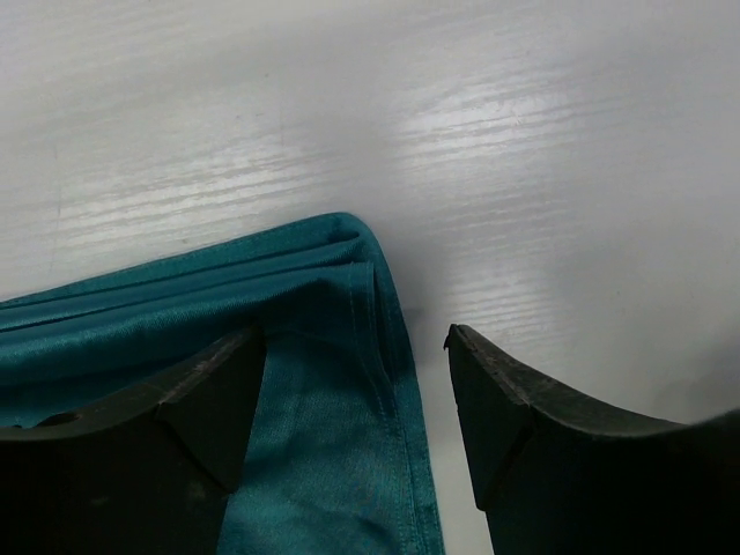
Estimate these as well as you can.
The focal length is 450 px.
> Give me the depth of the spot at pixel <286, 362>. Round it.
~17 centimeters
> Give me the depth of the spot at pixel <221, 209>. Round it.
~16 centimeters
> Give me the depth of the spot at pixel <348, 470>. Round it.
~19 centimeters
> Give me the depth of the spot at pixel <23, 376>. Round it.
~16 centimeters
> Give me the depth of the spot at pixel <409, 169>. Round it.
~16 centimeters
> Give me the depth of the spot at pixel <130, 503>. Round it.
~7 centimeters
